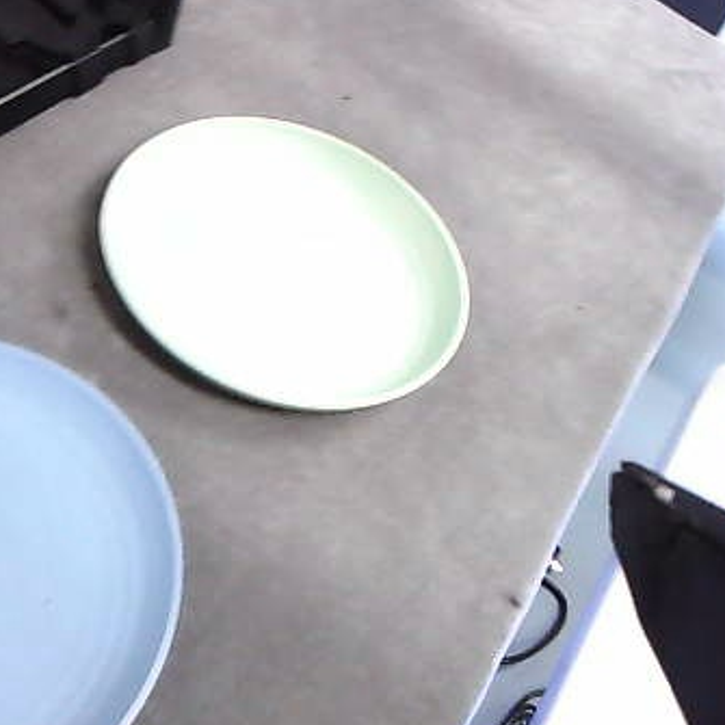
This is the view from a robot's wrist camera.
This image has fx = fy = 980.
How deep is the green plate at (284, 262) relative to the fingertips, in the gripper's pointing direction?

around 40.7 centimeters

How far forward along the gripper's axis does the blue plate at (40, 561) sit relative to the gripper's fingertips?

around 22.8 centimeters

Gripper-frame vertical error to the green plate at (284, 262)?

down by 9.7 centimeters

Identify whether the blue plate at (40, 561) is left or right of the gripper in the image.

left

